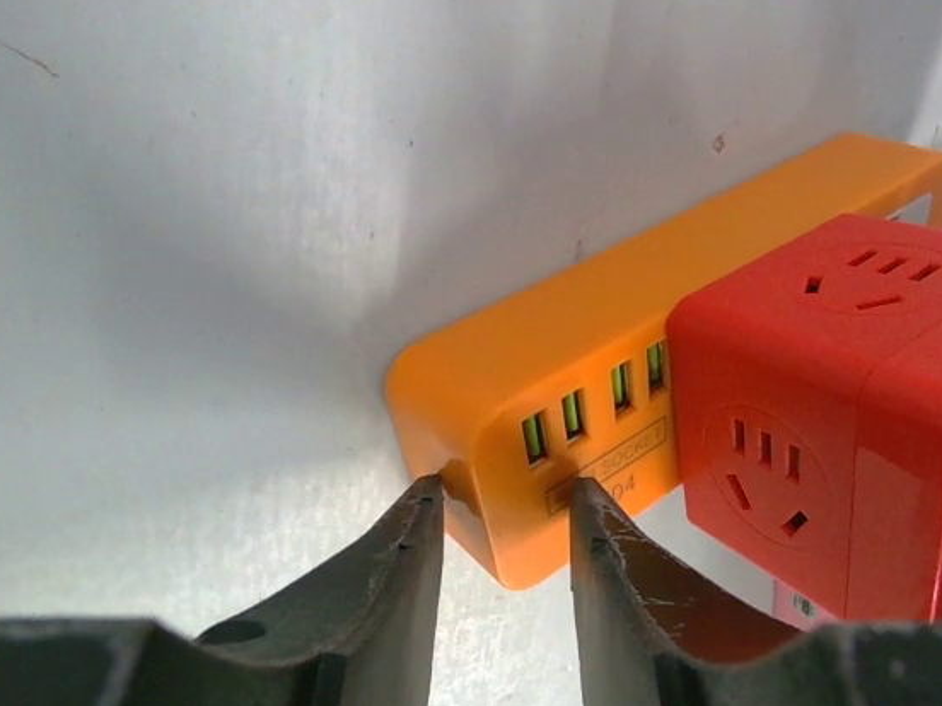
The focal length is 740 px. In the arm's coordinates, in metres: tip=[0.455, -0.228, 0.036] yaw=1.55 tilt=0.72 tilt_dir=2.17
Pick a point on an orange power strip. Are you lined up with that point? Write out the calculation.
Orange power strip: pixel (528, 393)
Going straight down, the gripper lands at: (507, 495)
Offset right in the picture ≈ -0.002 m
Offset up in the picture ≈ 0.027 m
Picture right, in the arm's axes = (cos(yaw), sin(yaw)) = (cos(1.55), sin(1.55)) = (0.021, 1.000)
Picture up, in the arm's axes = (-sin(yaw), cos(yaw)) = (-1.000, 0.021)
Move = offset right × picture right + offset up × picture up = -0.002 × (0.021, 1.000) + 0.027 × (-1.000, 0.021) = (-0.027, -0.001) m
Target = tip + move = (0.455, -0.228) + (-0.027, -0.001) = (0.428, -0.229) m
Length of the move = √((-0.027)² + (-0.001)²) = 0.027 m
Lined up (within 0.02 m)? 0.027 ≥ 0.02, so no
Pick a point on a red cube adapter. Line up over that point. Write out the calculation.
Red cube adapter: pixel (895, 350)
Going straight down, the gripper lands at: (507, 495)
Offset right in the picture ≈ 0.041 m
Offset up in the picture ≈ 0.038 m
Picture right, in the arm's axes = (cos(yaw), sin(yaw)) = (cos(1.55), sin(1.55)) = (0.021, 1.000)
Picture up, in the arm's axes = (-sin(yaw), cos(yaw)) = (-1.000, 0.021)
Move = offset right × picture right + offset up × picture up = 0.041 × (0.021, 1.000) + 0.038 × (-1.000, 0.021) = (-0.037, 0.042) m
Target = tip + move = (0.455, -0.228) + (-0.037, 0.042) = (0.418, -0.186) m
Length of the move = √((-0.037)² + 0.042²) = 0.056 m
Lined up before moving (within 0.02 m)? 0.056 ≥ 0.02, so no
